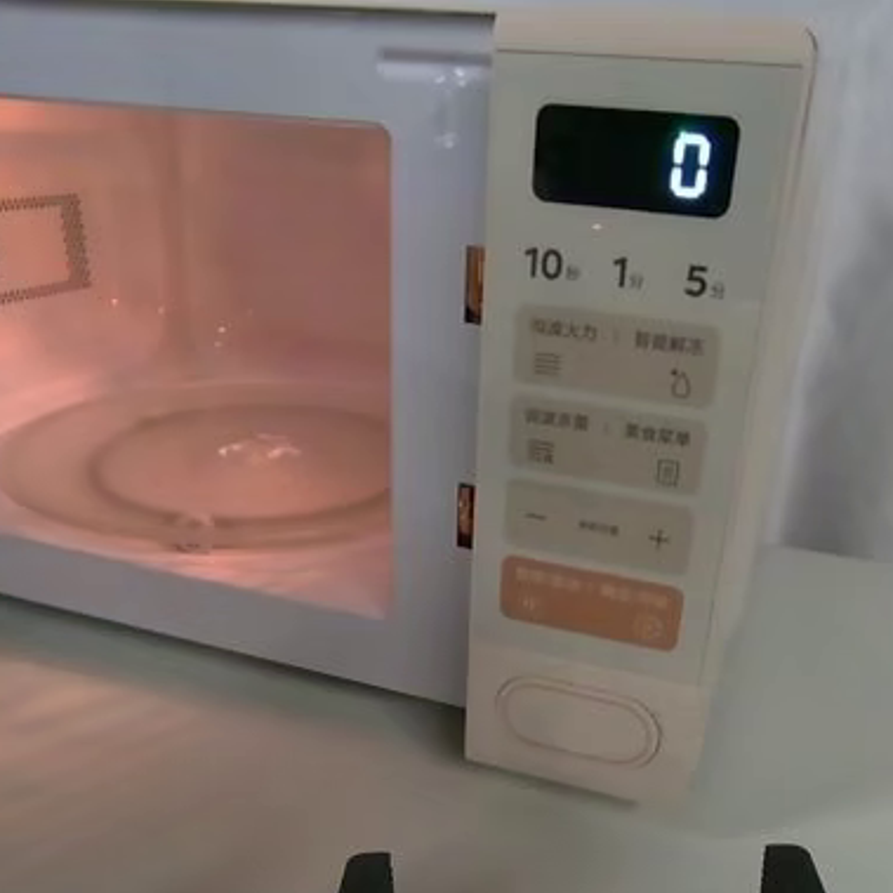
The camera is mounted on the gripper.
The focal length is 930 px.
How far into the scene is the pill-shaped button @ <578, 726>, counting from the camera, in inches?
12.4

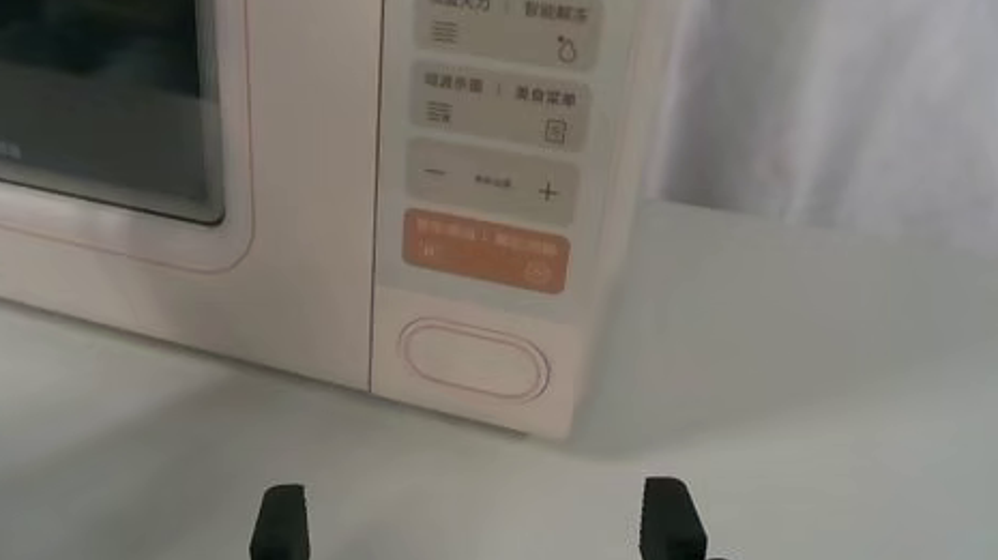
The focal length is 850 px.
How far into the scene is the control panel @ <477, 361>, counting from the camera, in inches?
12.4

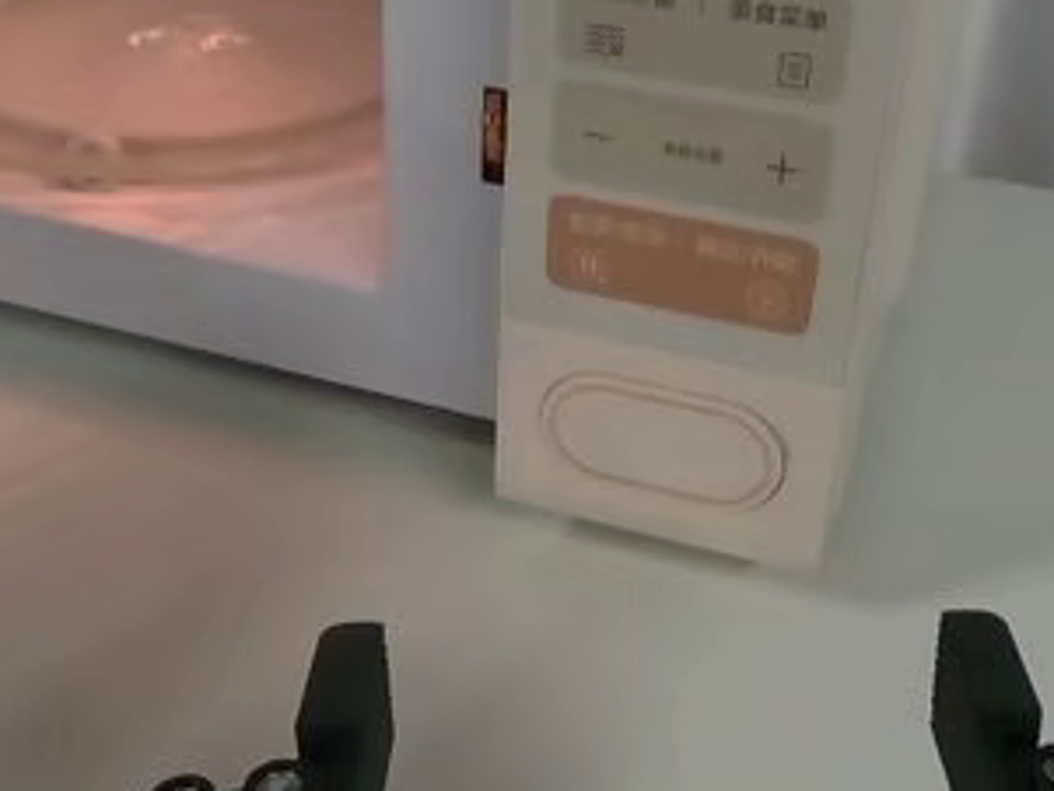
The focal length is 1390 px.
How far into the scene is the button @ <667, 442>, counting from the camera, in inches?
12.4

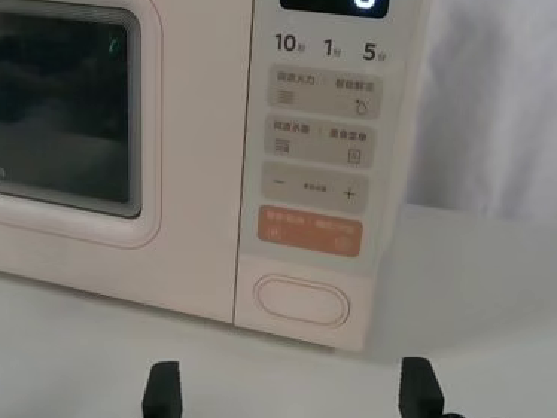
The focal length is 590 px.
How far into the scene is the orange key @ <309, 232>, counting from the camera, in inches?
12.9

